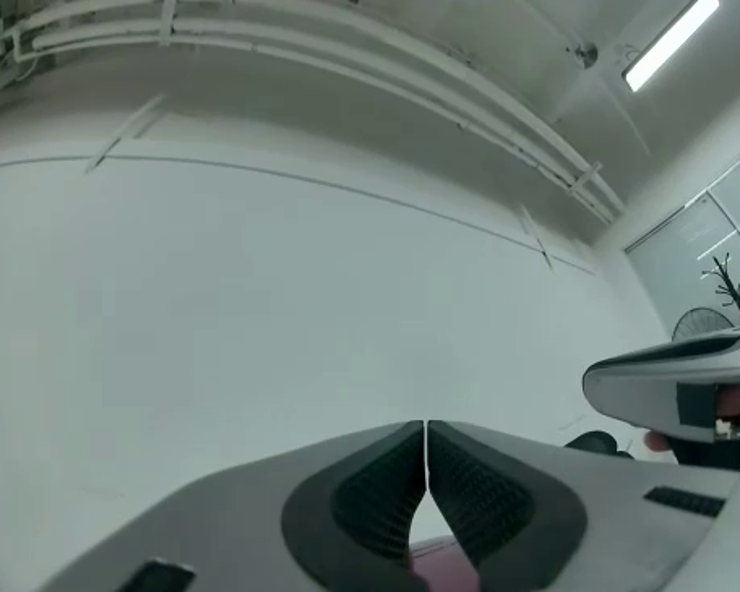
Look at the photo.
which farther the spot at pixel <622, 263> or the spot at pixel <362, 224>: spot at pixel <622, 263>
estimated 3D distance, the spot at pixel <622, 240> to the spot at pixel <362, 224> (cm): 261.4
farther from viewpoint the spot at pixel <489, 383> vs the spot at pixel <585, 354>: spot at pixel <585, 354>
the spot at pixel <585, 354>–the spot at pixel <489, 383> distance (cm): 80.9
